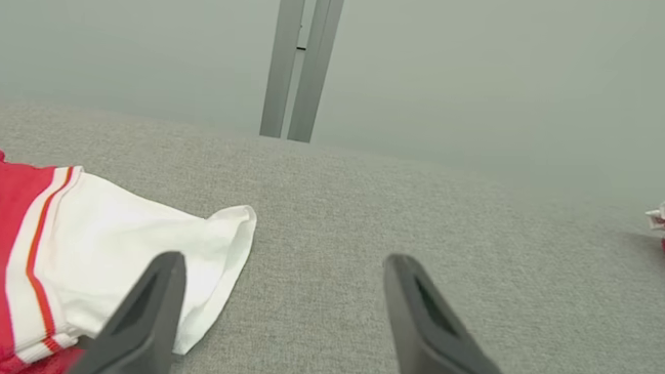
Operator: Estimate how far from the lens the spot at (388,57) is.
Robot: About 73.5 centimetres from the camera.
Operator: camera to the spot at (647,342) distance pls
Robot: Approximately 29.7 centimetres.
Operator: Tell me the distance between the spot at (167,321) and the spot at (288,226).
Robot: They're about 23.1 centimetres apart.
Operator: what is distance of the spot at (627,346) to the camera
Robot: Somewhere near 28.9 centimetres.
